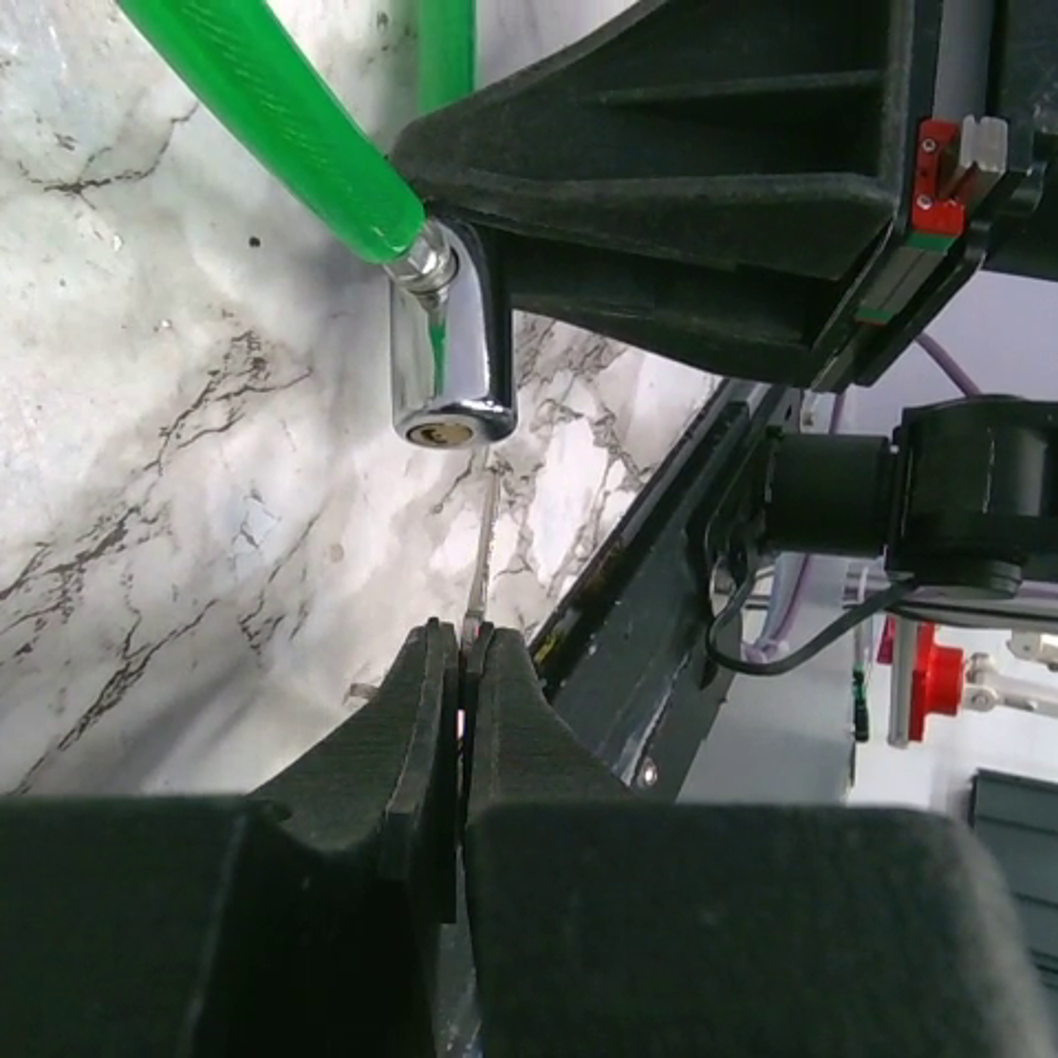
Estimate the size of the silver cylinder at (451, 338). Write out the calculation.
Real size ~ 3.7 cm
Edge pixels: (446, 223), (456, 447)
Apparent size = sqrt((456 - 446)**2 + (447 - 223)**2) = 224 px
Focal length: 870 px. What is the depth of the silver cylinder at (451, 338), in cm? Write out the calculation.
Depth = focal length * real size / apparent size = 870 * 3.7 / 224 = 14.4 cm
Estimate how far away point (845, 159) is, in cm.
14.0
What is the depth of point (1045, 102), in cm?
12.5
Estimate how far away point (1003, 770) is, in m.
2.62
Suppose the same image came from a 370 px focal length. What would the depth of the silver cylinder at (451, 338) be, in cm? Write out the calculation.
Depth = focal length * real size / apparent size = 370 * 3.7 / 224 = 6.1 cm
